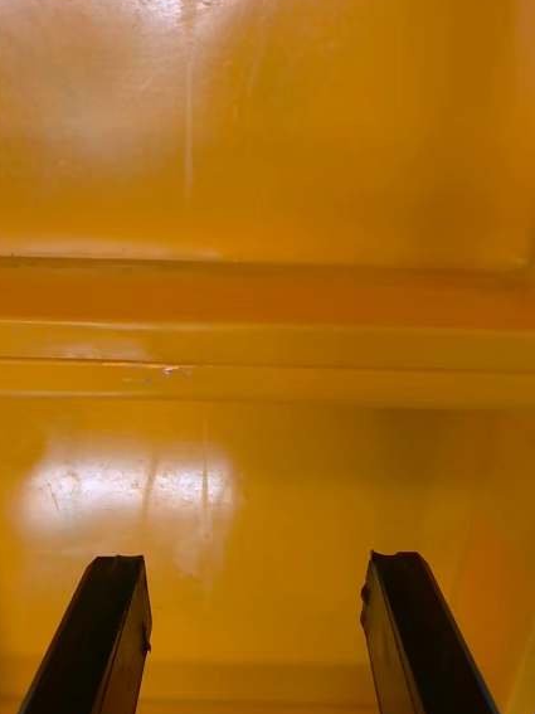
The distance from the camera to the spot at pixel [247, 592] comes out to 30.1 centimeters.
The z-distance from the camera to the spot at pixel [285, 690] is 33.7 centimeters.
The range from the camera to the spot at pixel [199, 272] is 21.4 centimeters.
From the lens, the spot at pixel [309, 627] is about 31.3 centimeters away.
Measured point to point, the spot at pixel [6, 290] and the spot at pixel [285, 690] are 31.1 centimeters apart.
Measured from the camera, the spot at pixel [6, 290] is 18.7 centimeters away.
